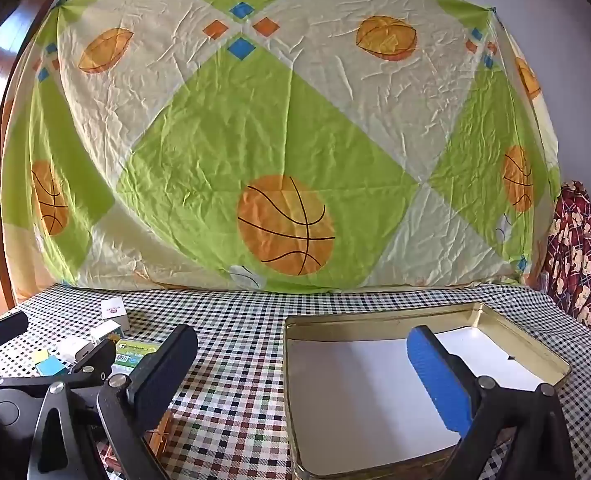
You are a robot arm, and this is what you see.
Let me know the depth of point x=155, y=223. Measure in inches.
about 15.3 inches
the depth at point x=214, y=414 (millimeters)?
about 179 millimeters
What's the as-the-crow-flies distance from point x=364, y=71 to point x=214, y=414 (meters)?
about 0.519 meters
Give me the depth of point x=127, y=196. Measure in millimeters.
about 372 millimeters
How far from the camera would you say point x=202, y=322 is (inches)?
about 13.4 inches
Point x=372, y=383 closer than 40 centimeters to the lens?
yes
